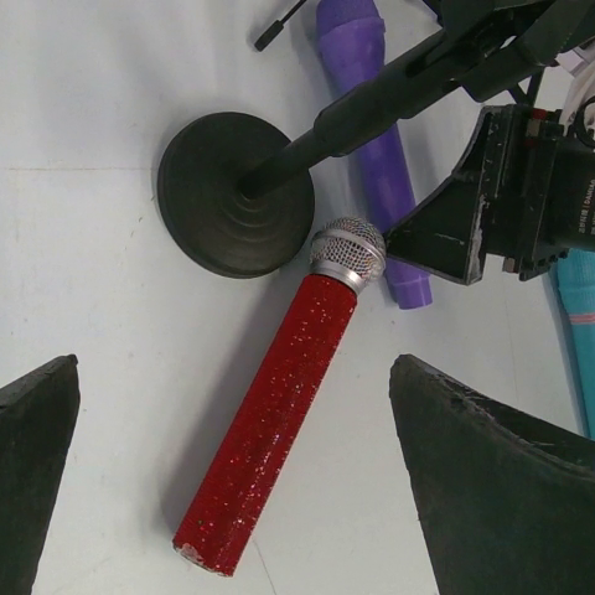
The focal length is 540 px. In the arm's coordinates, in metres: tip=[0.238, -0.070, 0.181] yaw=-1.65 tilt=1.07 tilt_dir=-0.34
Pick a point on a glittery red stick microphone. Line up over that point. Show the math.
Glittery red stick microphone: pixel (211, 539)
Where the gripper would land: (107, 371)
Offset right in the picture ≈ 0.053 m
Offset up in the picture ≈ -0.092 m
Picture right, in the arm's axes = (cos(yaw), sin(yaw)) = (cos(-1.65), sin(-1.65)) = (-0.079, -0.997)
Picture up, in the arm's axes = (-sin(yaw), cos(yaw)) = (0.997, -0.079)
Move = offset right × picture right + offset up × picture up = 0.053 × (-0.079, -0.997) + (-0.092) × (0.997, -0.079) = (-0.096, -0.046) m
New position = tip + move = (0.238, -0.070) + (-0.096, -0.046) = (0.142, -0.116) m
Distance to move = √((-0.096)² + (-0.046)²) = 0.106 m
Lined up before the move (within 0.02 m)? 0.106 ≥ 0.02, so no
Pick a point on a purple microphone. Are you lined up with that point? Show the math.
Purple microphone: pixel (350, 25)
Where the gripper would land: (107, 371)
Offset right in the picture ≈ 0.147 m
Offset up in the picture ≈ 0.233 m
Picture right, in the arm's axes = (cos(yaw), sin(yaw)) = (cos(-1.65), sin(-1.65)) = (-0.079, -0.997)
Picture up, in the arm's axes = (-sin(yaw), cos(yaw)) = (0.997, -0.079)
Move = offset right × picture right + offset up × picture up = 0.147 × (-0.079, -0.997) + 0.233 × (0.997, -0.079) = (0.221, -0.165) m
New position = tip + move = (0.238, -0.070) + (0.221, -0.165) = (0.459, -0.235) m
Distance to move = √(0.221² + (-0.165)²) = 0.276 m
Lined up (within 0.02 m)? 0.276 ≥ 0.02, so no
